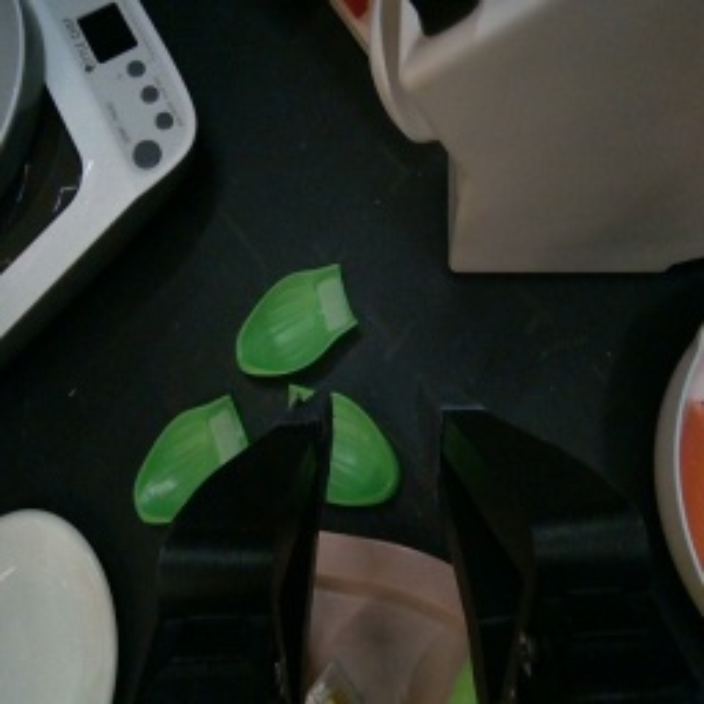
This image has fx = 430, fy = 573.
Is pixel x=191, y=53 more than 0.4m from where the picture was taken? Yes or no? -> no
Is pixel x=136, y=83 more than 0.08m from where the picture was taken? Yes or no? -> yes
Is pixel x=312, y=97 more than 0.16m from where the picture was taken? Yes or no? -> yes
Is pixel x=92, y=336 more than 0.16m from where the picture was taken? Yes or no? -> yes
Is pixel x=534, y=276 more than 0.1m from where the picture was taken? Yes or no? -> yes
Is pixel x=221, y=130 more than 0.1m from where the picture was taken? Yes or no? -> yes
